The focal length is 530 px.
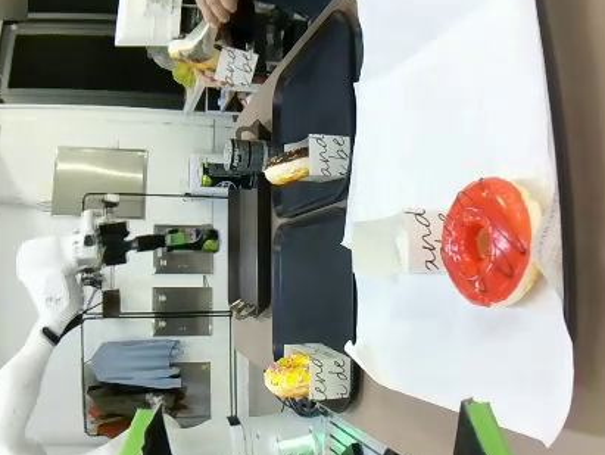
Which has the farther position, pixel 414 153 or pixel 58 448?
pixel 58 448

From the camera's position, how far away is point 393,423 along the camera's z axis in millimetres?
535

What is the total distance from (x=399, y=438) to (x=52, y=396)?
13.263 ft

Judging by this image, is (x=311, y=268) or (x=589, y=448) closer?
(x=589, y=448)

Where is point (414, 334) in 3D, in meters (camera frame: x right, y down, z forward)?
(0.102, 0.097, 0.470)

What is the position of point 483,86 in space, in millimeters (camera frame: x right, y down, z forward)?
(140, -111, 390)

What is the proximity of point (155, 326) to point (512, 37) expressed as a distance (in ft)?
13.53

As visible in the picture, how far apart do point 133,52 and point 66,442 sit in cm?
331.1

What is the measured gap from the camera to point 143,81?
4287 millimetres

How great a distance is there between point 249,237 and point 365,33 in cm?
63.9

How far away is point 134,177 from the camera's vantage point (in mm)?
4197

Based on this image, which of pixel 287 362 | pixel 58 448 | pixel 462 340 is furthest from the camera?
pixel 58 448

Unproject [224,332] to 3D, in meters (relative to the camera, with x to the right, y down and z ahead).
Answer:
(-0.646, 0.861, 4.317)

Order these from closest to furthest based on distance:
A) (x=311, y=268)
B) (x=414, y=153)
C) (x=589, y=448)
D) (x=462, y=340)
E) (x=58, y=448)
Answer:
(x=589, y=448), (x=462, y=340), (x=414, y=153), (x=311, y=268), (x=58, y=448)

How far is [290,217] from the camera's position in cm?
88.2

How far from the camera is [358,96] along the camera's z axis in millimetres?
576

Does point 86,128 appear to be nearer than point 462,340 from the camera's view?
No

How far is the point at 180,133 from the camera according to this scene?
4.36 metres

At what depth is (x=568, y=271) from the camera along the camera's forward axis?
321mm

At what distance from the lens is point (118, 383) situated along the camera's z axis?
13.027 feet

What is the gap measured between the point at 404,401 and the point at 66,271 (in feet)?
2.41

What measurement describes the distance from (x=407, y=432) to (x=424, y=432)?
0.119 feet

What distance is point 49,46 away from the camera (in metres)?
4.05
